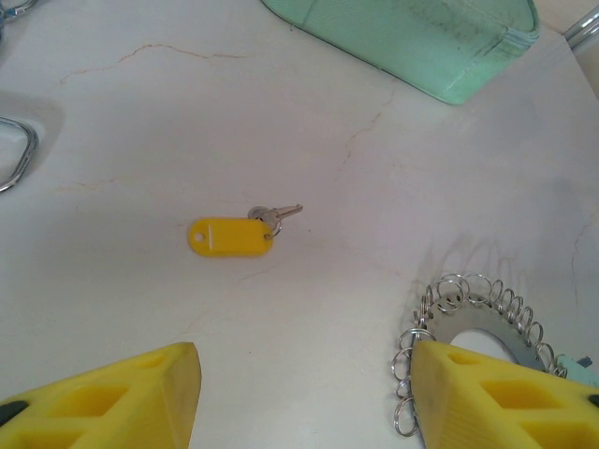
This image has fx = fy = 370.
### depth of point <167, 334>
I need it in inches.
7.0 inches.

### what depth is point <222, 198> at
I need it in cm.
22.0 centimetres.

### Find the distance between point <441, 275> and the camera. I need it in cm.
27.7 centimetres.

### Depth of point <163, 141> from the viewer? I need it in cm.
21.7 centimetres.

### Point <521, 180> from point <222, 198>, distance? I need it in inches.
13.0 inches.

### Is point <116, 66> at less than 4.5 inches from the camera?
Nope.

